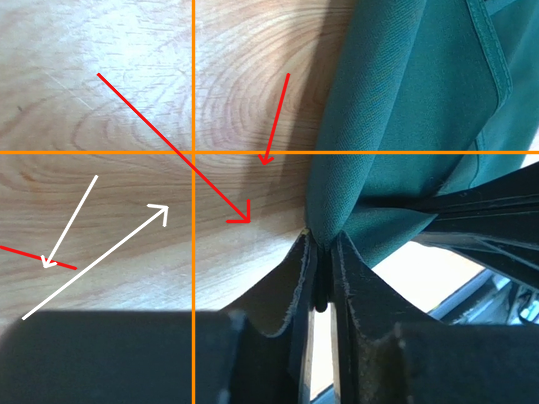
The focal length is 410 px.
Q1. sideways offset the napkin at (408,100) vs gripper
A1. Approximately 3.6 cm to the right.

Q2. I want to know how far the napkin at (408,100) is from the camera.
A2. Close to 17.2 cm.

